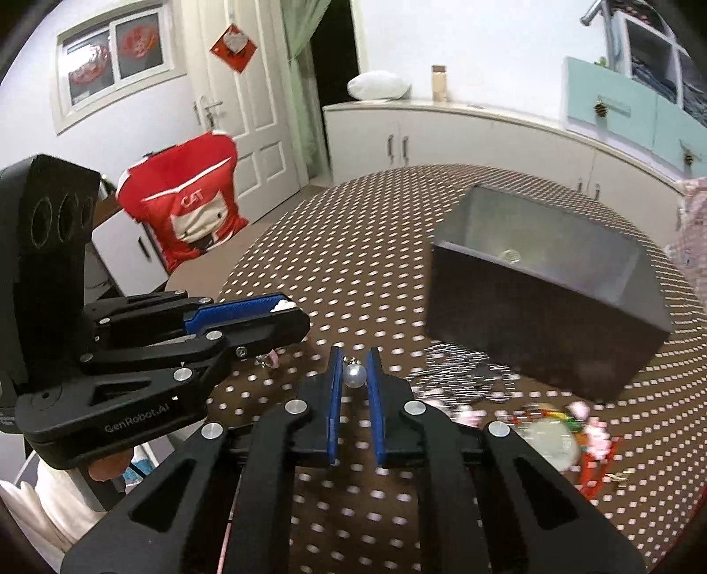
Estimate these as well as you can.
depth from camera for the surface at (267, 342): approximately 11.3 centimeters
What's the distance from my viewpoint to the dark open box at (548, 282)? approximately 9.3 centimeters
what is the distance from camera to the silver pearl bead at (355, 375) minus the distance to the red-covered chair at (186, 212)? approximately -62.6 centimeters
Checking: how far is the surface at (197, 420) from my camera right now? approximately 7.6 centimeters
